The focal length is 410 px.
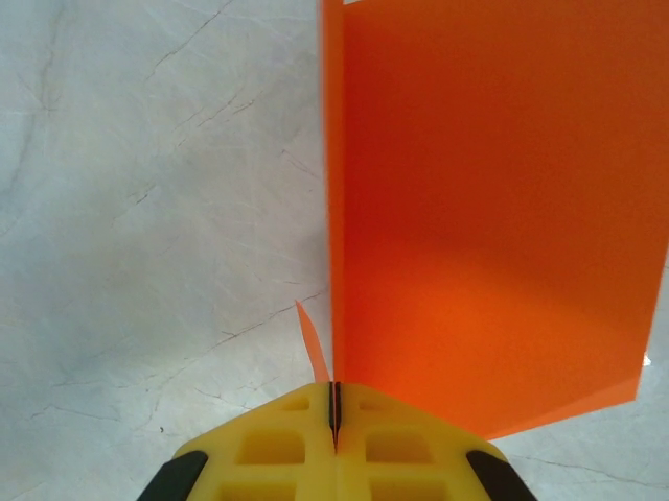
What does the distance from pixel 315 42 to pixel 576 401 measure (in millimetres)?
163

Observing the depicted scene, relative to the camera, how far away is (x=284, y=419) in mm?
73

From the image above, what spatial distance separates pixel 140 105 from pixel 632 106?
0.621 ft

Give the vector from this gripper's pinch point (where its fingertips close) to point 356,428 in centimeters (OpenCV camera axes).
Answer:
(0.3, -0.5, -2.3)

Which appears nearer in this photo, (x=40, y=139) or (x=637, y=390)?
(x=637, y=390)

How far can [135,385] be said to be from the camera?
0.235 meters

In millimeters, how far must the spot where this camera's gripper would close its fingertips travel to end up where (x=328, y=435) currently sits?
26

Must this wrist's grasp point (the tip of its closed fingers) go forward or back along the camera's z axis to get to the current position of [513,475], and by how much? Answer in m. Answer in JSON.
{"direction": "back", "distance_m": 0.036}

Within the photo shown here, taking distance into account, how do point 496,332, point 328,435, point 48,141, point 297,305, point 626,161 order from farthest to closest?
point 48,141 > point 297,305 > point 496,332 > point 626,161 > point 328,435

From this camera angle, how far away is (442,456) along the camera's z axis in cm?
6.1

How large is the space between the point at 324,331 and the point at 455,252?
0.069 m

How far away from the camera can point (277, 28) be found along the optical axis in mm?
155

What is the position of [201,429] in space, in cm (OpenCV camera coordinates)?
(-7.1, 9.8, 22.5)

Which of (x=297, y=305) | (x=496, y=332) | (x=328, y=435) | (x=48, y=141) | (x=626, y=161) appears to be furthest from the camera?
(x=48, y=141)

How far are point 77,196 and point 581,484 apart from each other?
0.265 m

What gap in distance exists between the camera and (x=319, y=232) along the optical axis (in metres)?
0.170

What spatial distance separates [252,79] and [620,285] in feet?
0.502

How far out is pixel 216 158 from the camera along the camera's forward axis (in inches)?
7.04

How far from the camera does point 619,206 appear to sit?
128mm

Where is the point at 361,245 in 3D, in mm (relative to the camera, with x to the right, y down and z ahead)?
(12, -2, 152)

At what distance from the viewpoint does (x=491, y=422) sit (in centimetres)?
15.9

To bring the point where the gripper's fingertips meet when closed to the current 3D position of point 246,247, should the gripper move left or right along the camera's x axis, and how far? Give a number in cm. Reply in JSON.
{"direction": "left", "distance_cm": 3.9}

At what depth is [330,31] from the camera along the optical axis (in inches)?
5.72

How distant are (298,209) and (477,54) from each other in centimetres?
8.6

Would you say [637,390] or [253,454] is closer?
[253,454]

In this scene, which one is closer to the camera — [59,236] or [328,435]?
[328,435]

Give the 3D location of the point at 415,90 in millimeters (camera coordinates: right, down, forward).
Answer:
(28, -53, 134)
